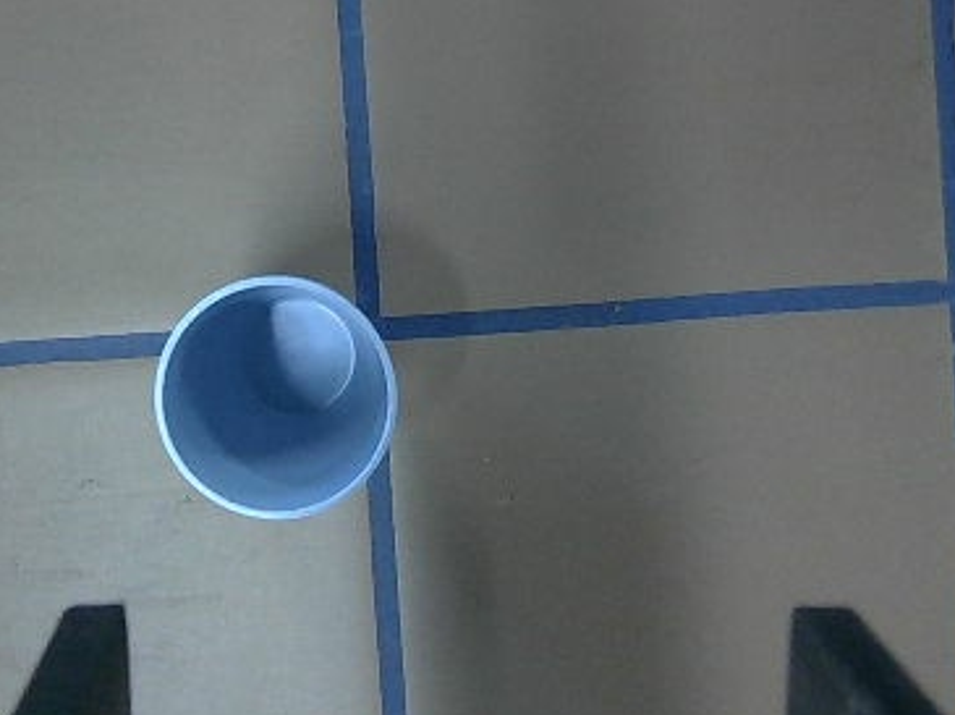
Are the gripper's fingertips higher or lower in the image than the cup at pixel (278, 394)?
lower
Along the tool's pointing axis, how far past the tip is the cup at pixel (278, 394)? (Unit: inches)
13.1 inches
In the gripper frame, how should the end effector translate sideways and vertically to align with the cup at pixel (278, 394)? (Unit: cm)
left by 4.7 centimeters, down by 5.5 centimeters
